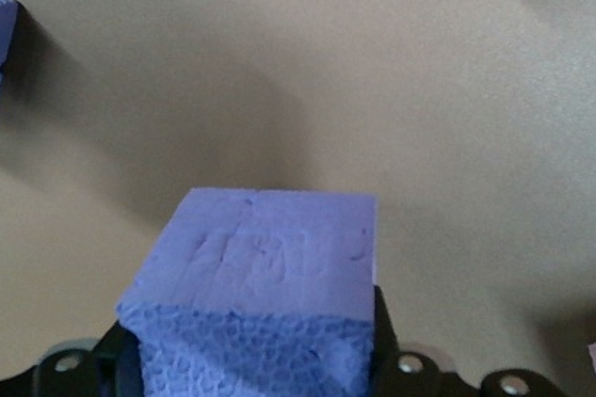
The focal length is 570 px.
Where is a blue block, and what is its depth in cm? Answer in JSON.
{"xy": [249, 301], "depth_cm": 12.7}
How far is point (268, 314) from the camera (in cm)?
12.2
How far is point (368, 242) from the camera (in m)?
0.149
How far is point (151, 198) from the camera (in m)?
0.235
